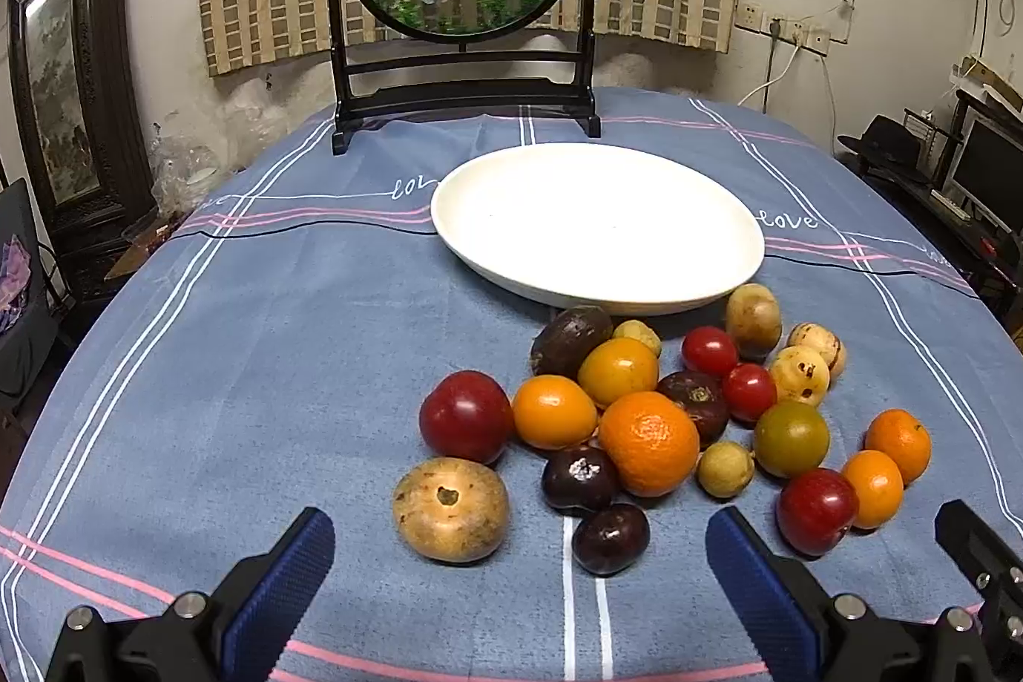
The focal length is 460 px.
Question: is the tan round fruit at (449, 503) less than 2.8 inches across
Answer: yes

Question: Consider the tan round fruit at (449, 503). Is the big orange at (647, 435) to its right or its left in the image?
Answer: right

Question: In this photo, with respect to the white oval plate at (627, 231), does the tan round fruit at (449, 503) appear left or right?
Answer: left

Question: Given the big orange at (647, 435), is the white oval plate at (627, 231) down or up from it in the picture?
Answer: up

